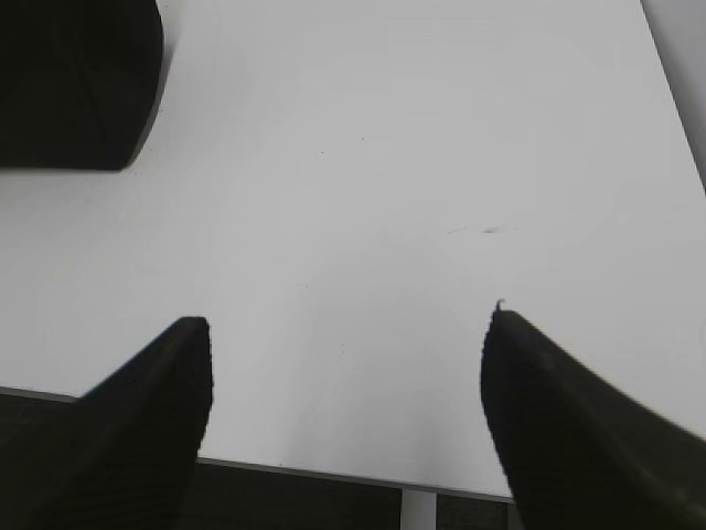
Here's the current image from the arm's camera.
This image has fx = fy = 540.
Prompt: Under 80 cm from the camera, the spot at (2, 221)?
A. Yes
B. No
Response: A. Yes

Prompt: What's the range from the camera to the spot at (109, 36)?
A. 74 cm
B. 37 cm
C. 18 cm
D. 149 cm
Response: B. 37 cm

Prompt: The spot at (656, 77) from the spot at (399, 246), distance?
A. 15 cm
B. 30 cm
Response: B. 30 cm

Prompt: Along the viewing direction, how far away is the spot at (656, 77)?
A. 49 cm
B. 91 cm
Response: A. 49 cm

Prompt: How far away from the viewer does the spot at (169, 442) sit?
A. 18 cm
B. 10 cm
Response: B. 10 cm

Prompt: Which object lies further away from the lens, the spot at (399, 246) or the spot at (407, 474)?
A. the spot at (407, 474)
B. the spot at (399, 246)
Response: B. the spot at (399, 246)

